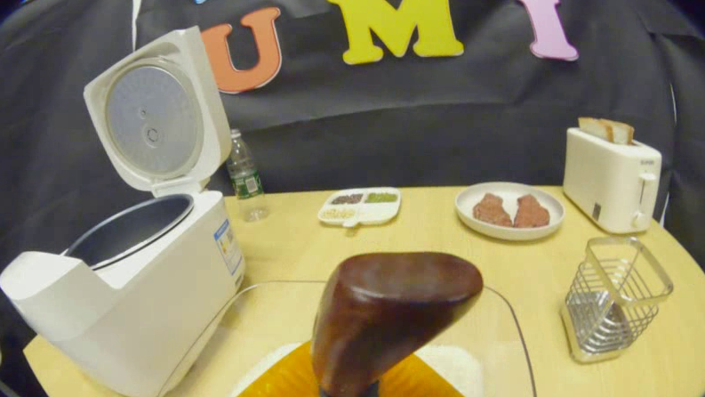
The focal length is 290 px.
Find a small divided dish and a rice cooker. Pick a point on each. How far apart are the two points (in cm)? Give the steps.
Small divided dish: pixel (358, 206), depth ~ 56.6 cm
Rice cooker: pixel (124, 300), depth ~ 17.1 cm
Offset across the image ~ 23.1 cm
Depth offset = 56.6 - 17.1 = 39.5 cm
Total distance = sqrt(offset across the image**2 + depth offset**2) = sqrt(23.1**2 + 39.5**2) = 45.8 cm
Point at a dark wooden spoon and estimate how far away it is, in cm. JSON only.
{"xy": [391, 313], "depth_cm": 5.9}
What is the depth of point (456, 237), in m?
0.425
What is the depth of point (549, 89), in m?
0.566
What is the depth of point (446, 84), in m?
0.665
